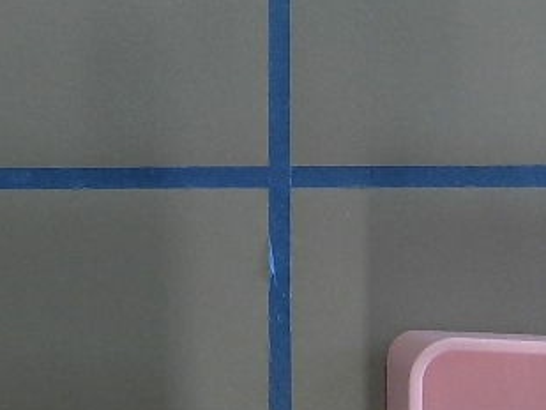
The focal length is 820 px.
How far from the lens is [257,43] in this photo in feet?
1.249

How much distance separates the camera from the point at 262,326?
0.377 metres

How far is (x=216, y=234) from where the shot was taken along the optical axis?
37.8 centimetres

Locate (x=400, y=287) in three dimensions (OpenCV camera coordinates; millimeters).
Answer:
(58, 37, 379)

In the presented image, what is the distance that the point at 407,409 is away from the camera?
0.281 metres

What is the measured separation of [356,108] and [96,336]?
0.160 metres

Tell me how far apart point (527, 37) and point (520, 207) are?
7.9cm

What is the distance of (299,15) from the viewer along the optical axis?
0.382 metres

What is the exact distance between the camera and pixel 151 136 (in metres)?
0.379

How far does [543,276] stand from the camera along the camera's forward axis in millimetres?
381

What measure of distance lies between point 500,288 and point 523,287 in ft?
0.034

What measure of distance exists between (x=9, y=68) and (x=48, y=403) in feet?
0.516

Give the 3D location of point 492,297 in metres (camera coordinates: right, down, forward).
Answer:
(0.099, 0.042, 0.380)

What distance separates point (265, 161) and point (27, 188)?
0.112m

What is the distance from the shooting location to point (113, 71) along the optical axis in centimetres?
37.9

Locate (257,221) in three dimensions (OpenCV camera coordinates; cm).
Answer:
(-0.7, 0.8, 37.9)

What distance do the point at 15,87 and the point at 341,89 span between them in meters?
0.154

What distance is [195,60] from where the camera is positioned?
380 millimetres
